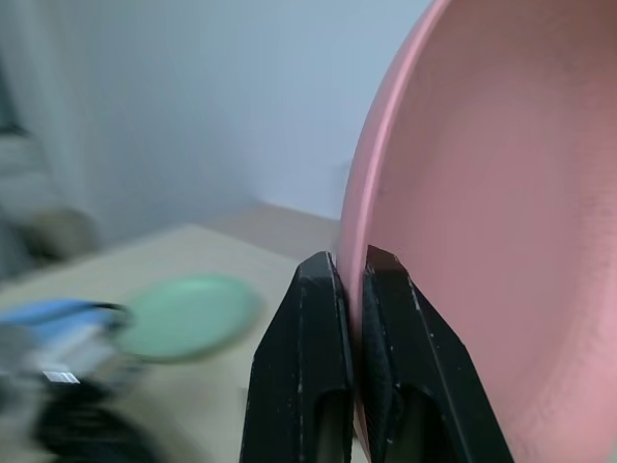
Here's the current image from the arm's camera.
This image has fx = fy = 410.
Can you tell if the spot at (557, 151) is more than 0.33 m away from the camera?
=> no
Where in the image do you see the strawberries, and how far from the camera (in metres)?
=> I can't find the strawberries in this picture.
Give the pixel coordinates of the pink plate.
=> (474, 260)
